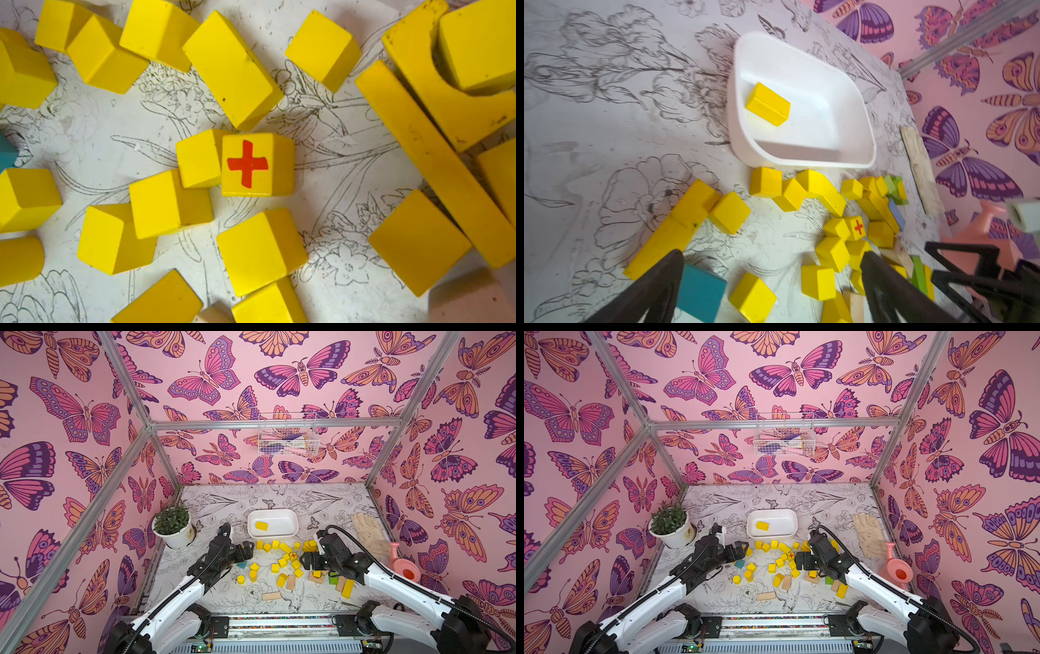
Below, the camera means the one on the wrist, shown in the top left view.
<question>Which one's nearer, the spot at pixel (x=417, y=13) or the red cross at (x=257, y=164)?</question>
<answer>Closer: the spot at pixel (x=417, y=13)</answer>
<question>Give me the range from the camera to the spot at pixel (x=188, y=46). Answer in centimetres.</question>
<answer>Looks like 21 centimetres.</answer>
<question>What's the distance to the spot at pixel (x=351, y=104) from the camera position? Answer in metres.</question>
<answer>The camera is 0.18 metres from the spot at pixel (x=351, y=104).</answer>
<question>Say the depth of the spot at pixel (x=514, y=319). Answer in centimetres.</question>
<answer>Depth: 12 centimetres.</answer>
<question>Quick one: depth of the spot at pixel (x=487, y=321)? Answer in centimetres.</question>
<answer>It's about 12 centimetres away.</answer>
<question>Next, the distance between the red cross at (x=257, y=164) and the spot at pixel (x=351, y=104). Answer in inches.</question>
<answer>Best guess: 2 inches.</answer>
